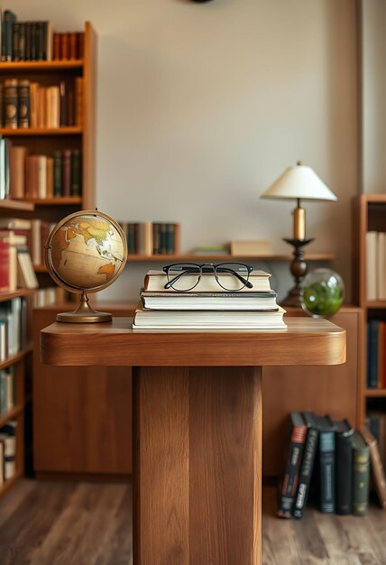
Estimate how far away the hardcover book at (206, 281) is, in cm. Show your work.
Edges: (144, 282), (269, 281)
Actual span ~ 27.7 cm
Span in the image = sqrt((269 - 144)**2 + (282 - 281)**2) = 125 px
Focal length ~ 700 px
Depth = focal length * actual span / span in the image = 700 * 27.7 / 125 = 155.1 cm
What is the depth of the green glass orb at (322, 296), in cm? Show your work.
Edges: (322, 267), (322, 317)
Actual span ~ 22.0 cm
Span in the image = 317 - 267 = 50 px
Depth = focal length * actual span / span in the image = 700 * 22.0 / 50 = 308.0 cm
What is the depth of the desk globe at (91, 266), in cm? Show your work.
Edges: (87, 210), (87, 323)
Actual span ~ 26.5 cm
Span in the image = 323 - 210 = 113 px
Depth = focal length * actual span / span in the image = 700 * 26.5 / 113 = 164.2 cm
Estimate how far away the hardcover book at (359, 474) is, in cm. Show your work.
Edges: (360, 434), (361, 515)
Actual span ~ 34.4 cm
Span in the image = sqrt((361 - 360)**2 + (515 - 434)**2) = 81 px
Depth = focal length * actual span / span in the image = 700 * 34.4 / 81 = 297.3 cm
